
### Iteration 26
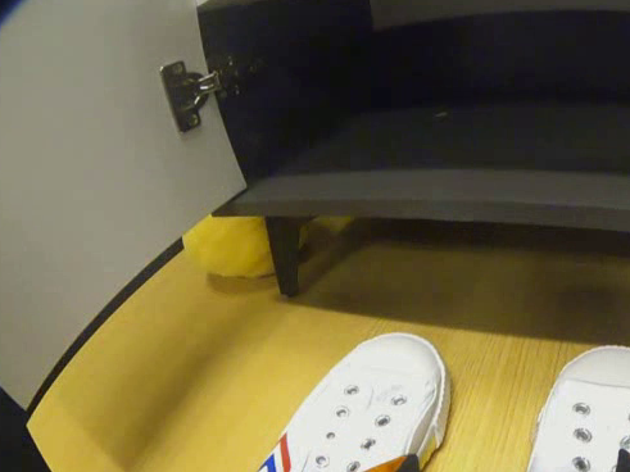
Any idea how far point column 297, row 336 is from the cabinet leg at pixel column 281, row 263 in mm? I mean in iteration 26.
Taking depth into account, point column 297, row 336 and the cabinet leg at pixel column 281, row 263 are 71 millimetres apart.

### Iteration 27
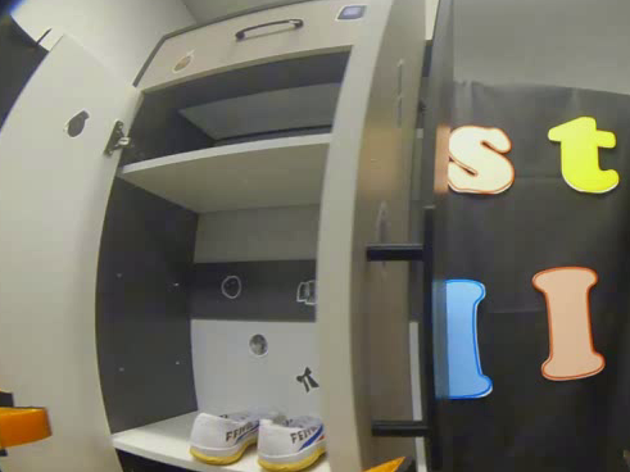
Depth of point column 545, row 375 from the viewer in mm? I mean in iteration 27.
Point column 545, row 375 appears at a camera distance of 746 millimetres.
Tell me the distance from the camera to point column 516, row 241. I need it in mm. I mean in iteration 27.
Measured from the camera, point column 516, row 241 is 853 millimetres away.
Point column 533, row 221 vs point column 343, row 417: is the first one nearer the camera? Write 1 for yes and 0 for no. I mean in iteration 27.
0
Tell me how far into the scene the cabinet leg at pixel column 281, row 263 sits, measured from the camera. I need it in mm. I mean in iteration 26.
By my estimate, the cabinet leg at pixel column 281, row 263 is 354 millimetres from the camera.
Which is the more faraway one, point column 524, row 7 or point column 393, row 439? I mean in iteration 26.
Comparing point column 393, row 439 and point column 524, row 7, the more distant object is point column 524, row 7.
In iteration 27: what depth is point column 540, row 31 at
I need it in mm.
The estimated depth of point column 540, row 31 from the camera is 1015 millimetres.
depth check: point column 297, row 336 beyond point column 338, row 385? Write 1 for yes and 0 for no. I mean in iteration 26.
1
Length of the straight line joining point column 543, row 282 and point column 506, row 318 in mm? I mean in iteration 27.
From point column 543, row 282 to point column 506, row 318 it is 131 millimetres.
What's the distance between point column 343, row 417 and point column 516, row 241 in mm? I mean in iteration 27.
The straight-line distance between point column 343, row 417 and point column 516, row 241 is 838 millimetres.
